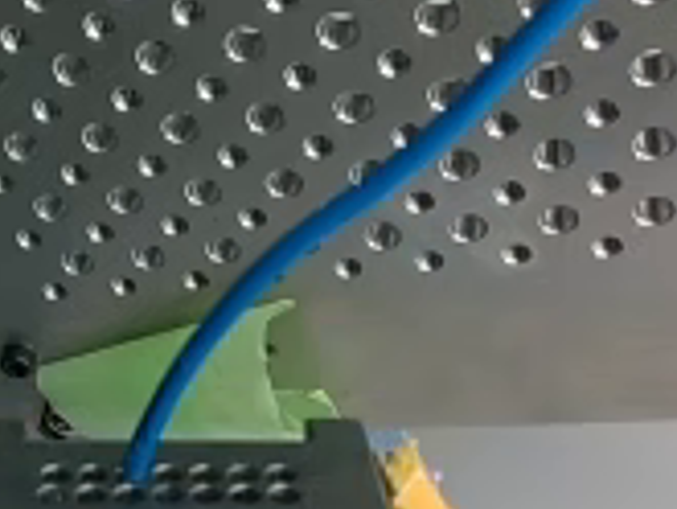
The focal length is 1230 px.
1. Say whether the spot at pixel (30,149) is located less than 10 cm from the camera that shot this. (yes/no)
no
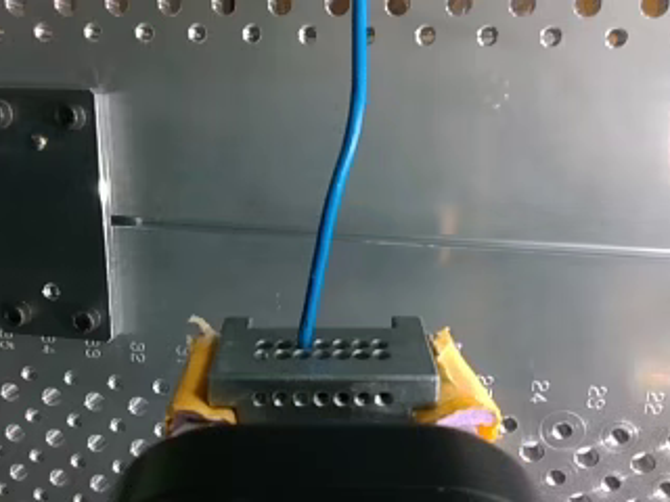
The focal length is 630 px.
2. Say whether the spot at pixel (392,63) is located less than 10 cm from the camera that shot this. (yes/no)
no
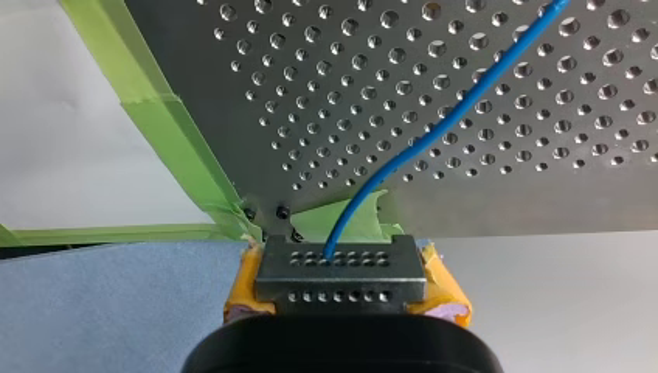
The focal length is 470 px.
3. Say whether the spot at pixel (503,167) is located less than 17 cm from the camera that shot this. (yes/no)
no
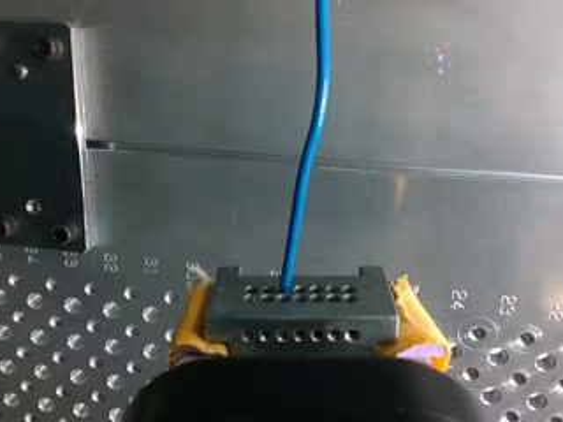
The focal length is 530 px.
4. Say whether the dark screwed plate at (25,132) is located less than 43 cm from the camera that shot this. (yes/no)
yes
